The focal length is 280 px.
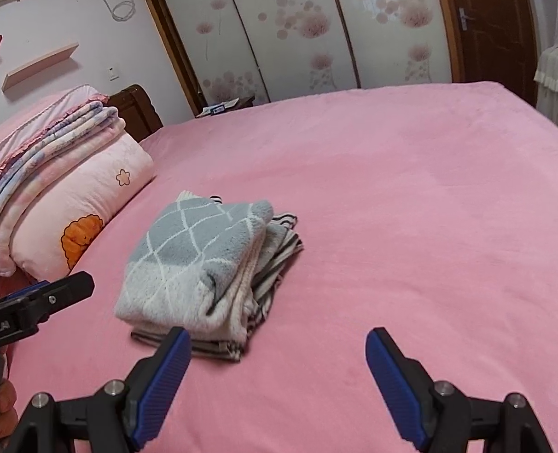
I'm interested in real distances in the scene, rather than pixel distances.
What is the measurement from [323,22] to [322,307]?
2007 mm

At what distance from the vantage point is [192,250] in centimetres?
38.5

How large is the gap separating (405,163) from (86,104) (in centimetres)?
99.8

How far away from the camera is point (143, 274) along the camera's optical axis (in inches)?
15.26

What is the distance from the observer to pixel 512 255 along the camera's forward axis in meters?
0.316

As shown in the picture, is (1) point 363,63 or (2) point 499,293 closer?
(2) point 499,293

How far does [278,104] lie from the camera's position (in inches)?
55.83

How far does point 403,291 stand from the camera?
1.137ft

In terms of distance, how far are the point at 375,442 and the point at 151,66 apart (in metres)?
2.476

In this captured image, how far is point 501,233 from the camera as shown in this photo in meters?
0.354

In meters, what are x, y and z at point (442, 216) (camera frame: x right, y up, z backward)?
(0.281, 0.023, -0.429)

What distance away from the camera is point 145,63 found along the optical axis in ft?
5.799

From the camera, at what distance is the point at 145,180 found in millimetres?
998

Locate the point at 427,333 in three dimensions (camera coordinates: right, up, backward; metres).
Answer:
(0.177, -0.123, -0.285)

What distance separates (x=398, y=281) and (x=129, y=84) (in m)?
2.113

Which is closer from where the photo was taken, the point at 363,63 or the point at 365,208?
the point at 365,208

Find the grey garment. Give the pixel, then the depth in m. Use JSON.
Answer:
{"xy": [194, 259], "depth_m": 0.373}

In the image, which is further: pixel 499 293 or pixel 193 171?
pixel 193 171
